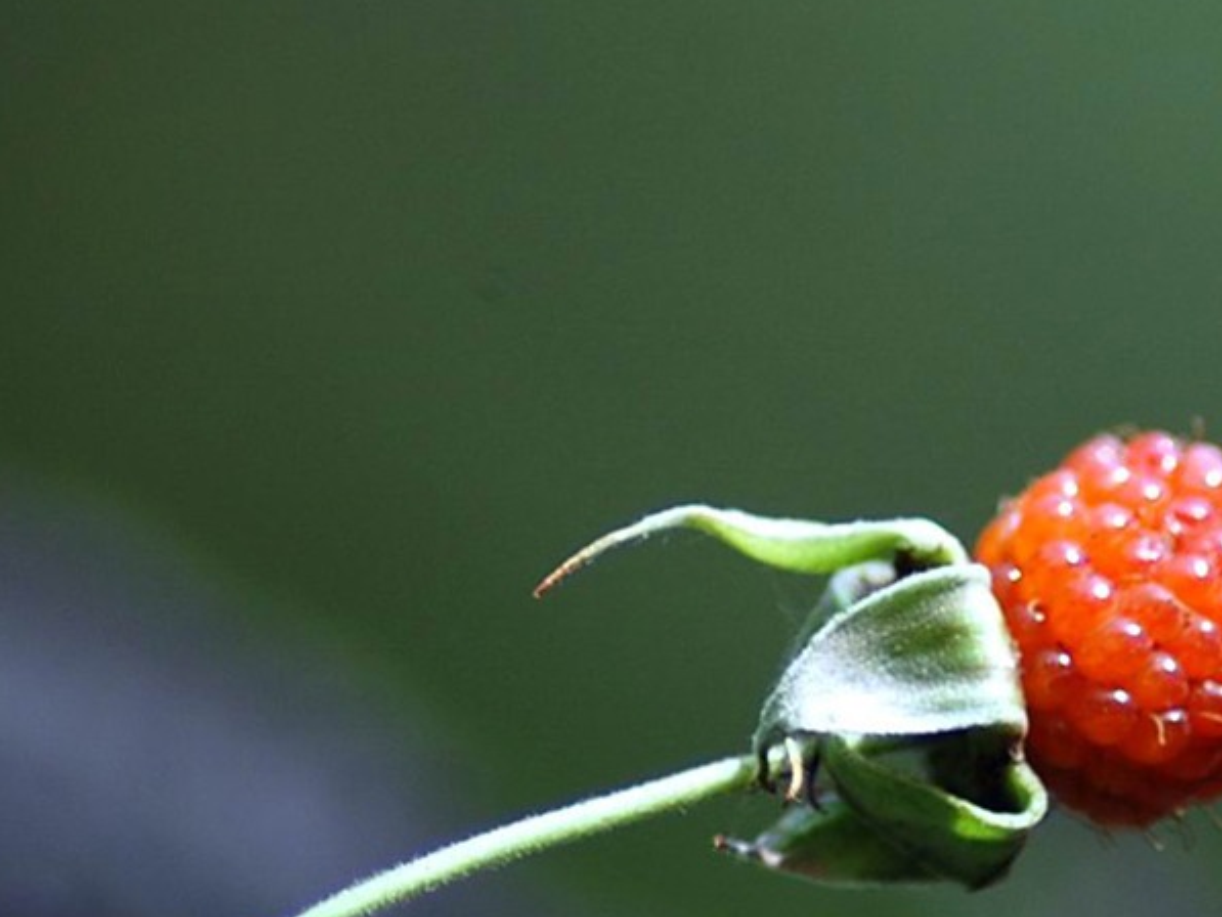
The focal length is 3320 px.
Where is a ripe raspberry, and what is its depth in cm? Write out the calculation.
Position in the image: (1161, 619)
Endpoints: (1151, 821), (1165, 434)
Size in the image = √((1165 - 1151)² + (821 - 434)²) = 387 px
Actual size ≈ 1.3 cm
Depth = focal length · actual size / size in the image = 3320 · 1.3 / 387 = 11.2 cm
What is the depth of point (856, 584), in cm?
11.1
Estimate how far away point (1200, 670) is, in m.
0.110
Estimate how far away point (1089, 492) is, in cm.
11.4
